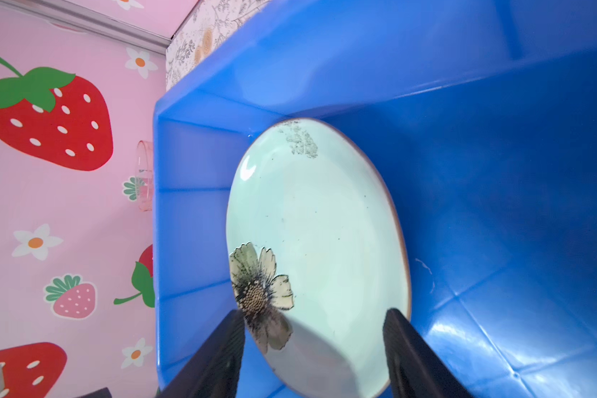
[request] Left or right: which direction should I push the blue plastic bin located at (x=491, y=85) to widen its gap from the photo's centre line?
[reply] right
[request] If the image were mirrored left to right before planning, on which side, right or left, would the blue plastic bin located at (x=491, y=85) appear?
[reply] left
